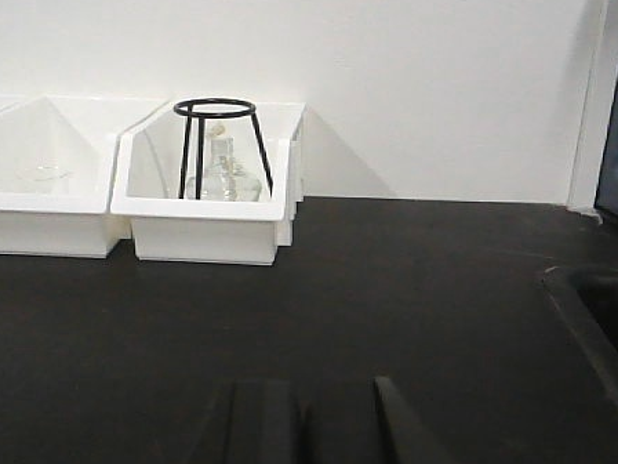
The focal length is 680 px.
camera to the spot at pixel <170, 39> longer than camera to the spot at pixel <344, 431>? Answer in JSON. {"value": true}
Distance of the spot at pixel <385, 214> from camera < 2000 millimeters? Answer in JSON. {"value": true}
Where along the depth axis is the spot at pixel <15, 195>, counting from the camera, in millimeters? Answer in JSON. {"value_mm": 617}
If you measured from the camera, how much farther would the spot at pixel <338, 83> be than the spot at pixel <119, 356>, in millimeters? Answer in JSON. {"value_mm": 302}
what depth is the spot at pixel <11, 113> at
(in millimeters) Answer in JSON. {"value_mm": 729}
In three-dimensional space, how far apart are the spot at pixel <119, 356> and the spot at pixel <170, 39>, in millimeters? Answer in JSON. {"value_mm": 427}
